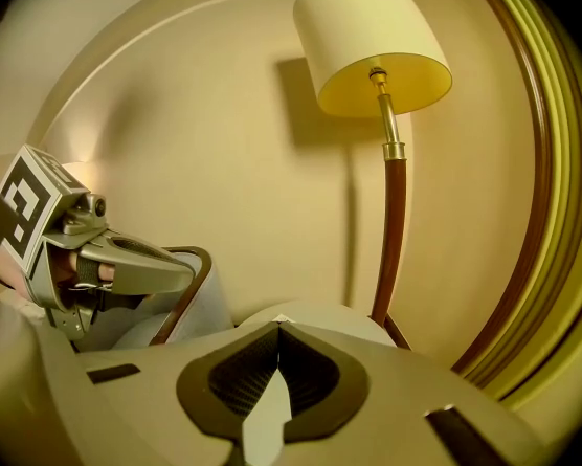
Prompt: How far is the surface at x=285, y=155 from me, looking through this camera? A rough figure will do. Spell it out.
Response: Sixty-four centimetres.

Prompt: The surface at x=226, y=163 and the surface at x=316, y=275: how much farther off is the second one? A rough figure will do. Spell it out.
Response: Twenty centimetres.

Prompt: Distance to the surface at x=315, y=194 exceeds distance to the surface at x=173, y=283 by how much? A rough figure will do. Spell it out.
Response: Fifty-eight centimetres.

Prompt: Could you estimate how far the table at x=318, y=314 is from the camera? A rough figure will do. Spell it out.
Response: Forty-eight centimetres.

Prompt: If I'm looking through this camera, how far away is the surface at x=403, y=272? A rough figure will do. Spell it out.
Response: Eighty-two centimetres.

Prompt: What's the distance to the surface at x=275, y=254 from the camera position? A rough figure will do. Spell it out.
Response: Seventy-nine centimetres.

